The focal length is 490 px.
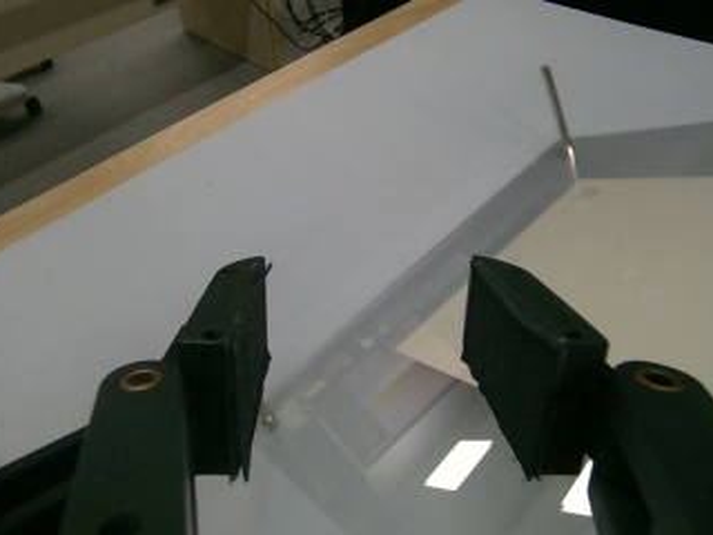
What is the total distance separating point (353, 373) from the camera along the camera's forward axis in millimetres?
274

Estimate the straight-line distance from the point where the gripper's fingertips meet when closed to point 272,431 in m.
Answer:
0.165

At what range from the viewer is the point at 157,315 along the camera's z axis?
30.0 centimetres

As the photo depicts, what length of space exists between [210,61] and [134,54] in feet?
1.091

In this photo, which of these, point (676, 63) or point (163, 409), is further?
point (676, 63)

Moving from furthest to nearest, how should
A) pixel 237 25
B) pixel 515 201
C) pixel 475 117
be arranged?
pixel 237 25 > pixel 475 117 > pixel 515 201

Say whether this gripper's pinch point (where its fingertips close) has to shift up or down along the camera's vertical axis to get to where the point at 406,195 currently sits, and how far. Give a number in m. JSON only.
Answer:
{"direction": "up", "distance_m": 0.062}

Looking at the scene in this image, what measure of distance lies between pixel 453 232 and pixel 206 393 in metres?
0.289

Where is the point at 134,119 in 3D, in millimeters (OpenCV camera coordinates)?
(-728, -487, 1528)

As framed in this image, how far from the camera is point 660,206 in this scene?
35.1cm

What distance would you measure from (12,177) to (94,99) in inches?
17.06

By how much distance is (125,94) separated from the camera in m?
1.631

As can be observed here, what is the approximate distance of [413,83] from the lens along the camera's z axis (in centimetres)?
47.1

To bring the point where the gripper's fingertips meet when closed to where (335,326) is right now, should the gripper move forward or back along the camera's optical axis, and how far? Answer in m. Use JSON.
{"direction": "forward", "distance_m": 0.180}

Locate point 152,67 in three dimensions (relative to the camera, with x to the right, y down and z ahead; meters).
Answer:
(-0.764, -0.747, 1.747)

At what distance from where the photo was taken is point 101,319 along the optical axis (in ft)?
0.978

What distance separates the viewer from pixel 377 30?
1.925 ft

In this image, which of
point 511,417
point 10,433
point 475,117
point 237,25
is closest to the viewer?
point 511,417

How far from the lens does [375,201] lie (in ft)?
1.194

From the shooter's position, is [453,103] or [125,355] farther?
[453,103]

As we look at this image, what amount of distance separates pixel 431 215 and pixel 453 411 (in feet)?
0.486

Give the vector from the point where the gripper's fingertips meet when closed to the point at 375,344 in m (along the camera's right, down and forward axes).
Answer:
(0.010, 0.038, 0.172)

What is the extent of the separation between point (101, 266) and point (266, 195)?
0.428 ft

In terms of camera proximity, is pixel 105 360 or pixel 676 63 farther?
pixel 676 63

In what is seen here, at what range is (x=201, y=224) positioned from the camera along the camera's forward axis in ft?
1.154

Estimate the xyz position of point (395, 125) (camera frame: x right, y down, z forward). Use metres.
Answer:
(0.033, -0.123, 0.426)

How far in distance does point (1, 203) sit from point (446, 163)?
54.87 inches
